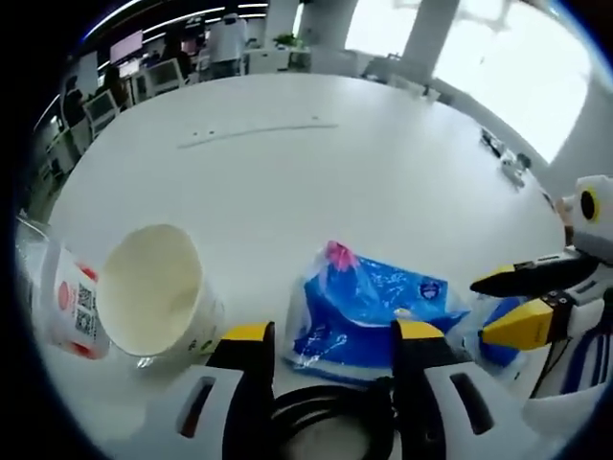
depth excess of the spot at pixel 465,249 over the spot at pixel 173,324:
10.8 centimeters
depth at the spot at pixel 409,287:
17.1 centimeters
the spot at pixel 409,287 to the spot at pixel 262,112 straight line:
40.7 centimeters
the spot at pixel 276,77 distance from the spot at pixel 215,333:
82.8 centimeters
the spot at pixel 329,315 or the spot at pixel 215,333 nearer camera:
the spot at pixel 215,333
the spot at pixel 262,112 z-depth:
34.9 centimeters
